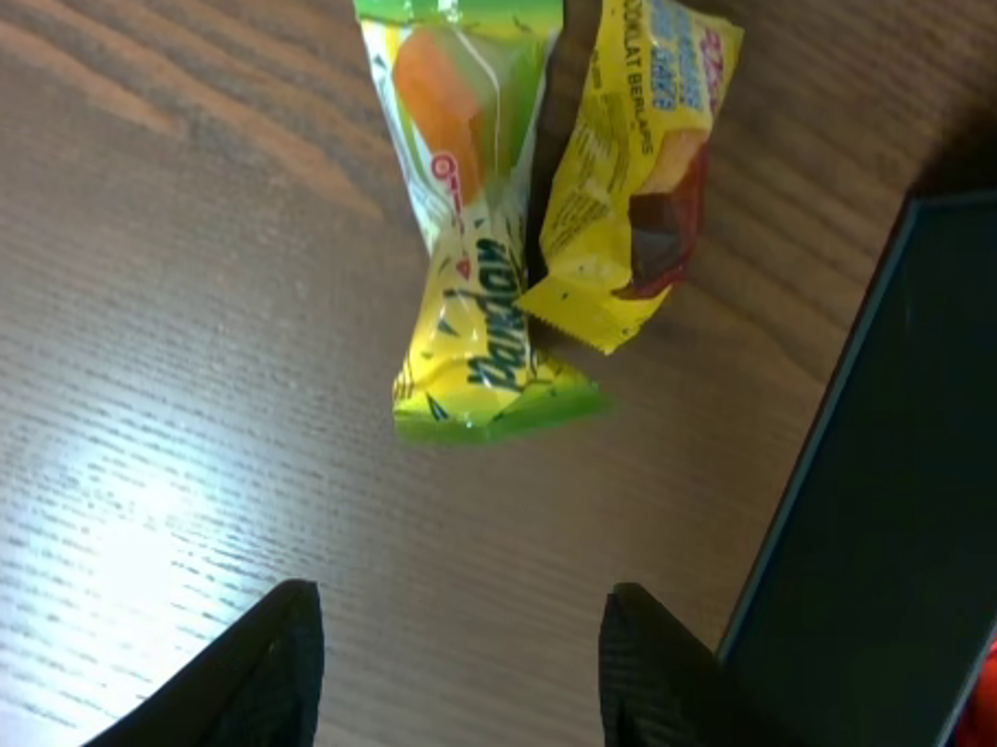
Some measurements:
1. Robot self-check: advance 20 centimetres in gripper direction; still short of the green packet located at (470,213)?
no
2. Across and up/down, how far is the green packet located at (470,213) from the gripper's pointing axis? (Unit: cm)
0.4 centimetres right / 2.9 centimetres up
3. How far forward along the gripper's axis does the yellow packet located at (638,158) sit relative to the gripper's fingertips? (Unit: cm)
12.1 centimetres
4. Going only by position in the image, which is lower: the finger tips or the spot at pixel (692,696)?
the spot at pixel (692,696)
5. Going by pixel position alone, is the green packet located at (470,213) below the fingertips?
no
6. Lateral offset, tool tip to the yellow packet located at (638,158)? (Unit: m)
0.048 metres right
